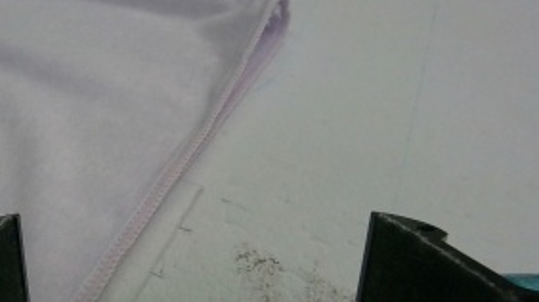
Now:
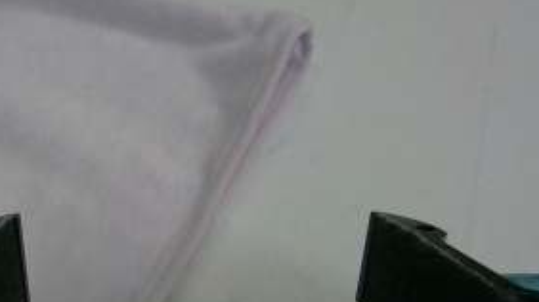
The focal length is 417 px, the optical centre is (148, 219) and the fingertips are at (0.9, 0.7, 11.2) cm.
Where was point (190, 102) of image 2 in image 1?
[196, 54]
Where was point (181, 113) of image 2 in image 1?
[190, 62]
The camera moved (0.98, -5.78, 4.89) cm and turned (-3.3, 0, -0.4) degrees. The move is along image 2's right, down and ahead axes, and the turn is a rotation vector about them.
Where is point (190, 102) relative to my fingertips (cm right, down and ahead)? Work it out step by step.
Same point in image 1: (196, 54)
Lens distortion: small
Corrected for the turn = (196, 54) rotated by (3.3, 0, 0.4) degrees = (198, 26)
Parallax in y = 26 − 102 = -76 px
Pixels from centre = 26 − 219 = -193 px
Depth = (focal length × move down − pixels from centre × move ahead) ÷ parallax = (417 × (-5.78) − (-193) × 4.89) ÷ (-76) = (-2410.26 − (-943.77)) ÷ (-76) = -1466.49 ÷ (-76) = 19.3 cm
Right of the camera = (x − centre x) × depth ÷ focal length = (190 − 148) × 19.3 ÷ 417 = 1.9 cm
Down from the camera = (y − centre y) × depth ÷ focal length = (102 − 219) × 19.3 ÷ 417 = -5.4 cm
From the fingertips = (right, down, depth) − fingertips = (1.9, -5.4, 19.3) − (0.9, 0.7, 11.2) = (1.0, -6.1, 8.1) cm
Between the fingers? no
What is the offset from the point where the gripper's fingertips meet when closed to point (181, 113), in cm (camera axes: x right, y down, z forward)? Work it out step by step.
Same point in image 1: (190, 62)
Lens distortion: small
Corrected for the turn = (190, 62) rotated by (3.3, 0, 0.4) degrees = (192, 34)
Parallax in y = 34 − 113 = -79 px
Pixels from centre = 34 − 219 = -185 px
Depth = (focal length × move down − pixels from centre × move ahead) ÷ parallax = (417 × (-5.78) − (-185) × 4.89) ÷ (-79) = (-2410.26 − (-904.65)) ÷ (-79) = -1505.61 ÷ (-79) = 19.1 cm
Right of the camera = (x − centre x) × depth ÷ focal length = (181 − 148) × 19.1 ÷ 417 = 1.5 cm
Down from the camera = (y − centre y) × depth ÷ focal length = (113 − 219) × 19.1 ÷ 417 = -4.9 cm
From the fingertips = (right, down, depth) − fingertips = (1.5, -4.9, 19.1) − (0.9, 0.7, 11.2) = (0.6, -5.6, 7.9) cm
Between the fingers? no
